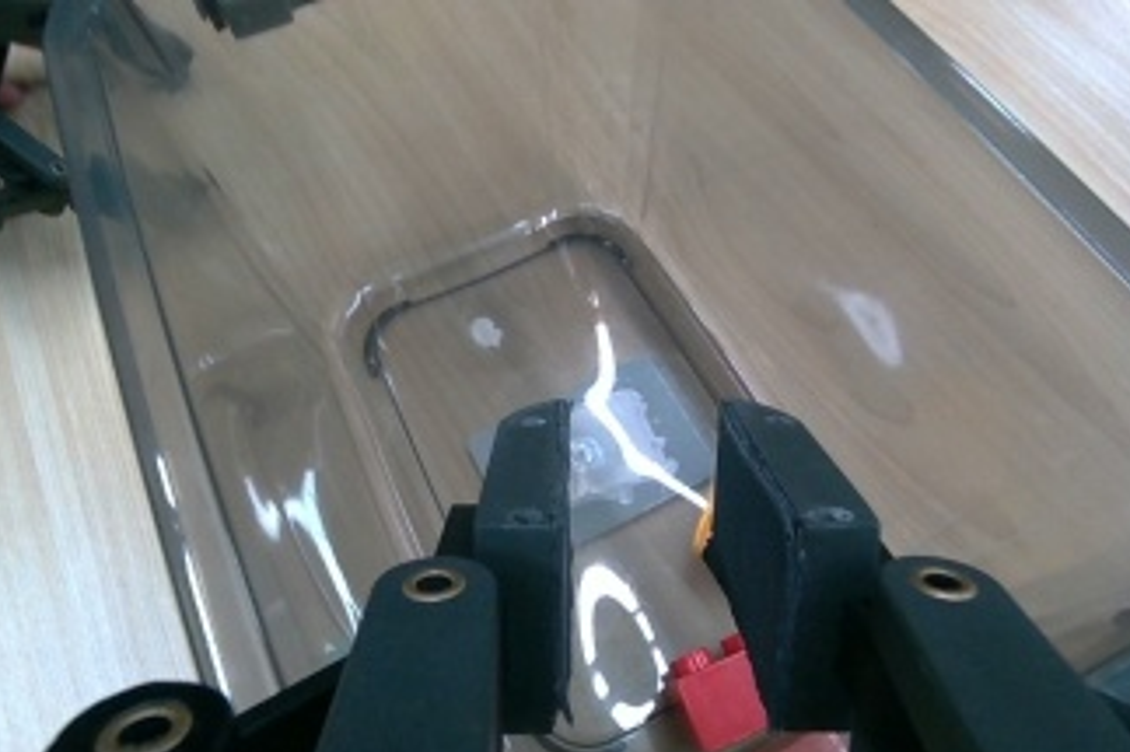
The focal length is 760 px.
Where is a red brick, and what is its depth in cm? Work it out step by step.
Position in the image: (718, 690)
Edge pixels: (700, 653), (738, 743)
Size in the image = √((738 − 700)² + (743 − 653)²) = 98 px
True size ≈ 2.3 cm
Distance from the camera = focal length × true size / size in the image = 760 × 2.3 / 98 = 17.8 cm
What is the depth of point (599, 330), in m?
0.275
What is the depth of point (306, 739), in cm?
6.6
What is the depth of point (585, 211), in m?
0.298
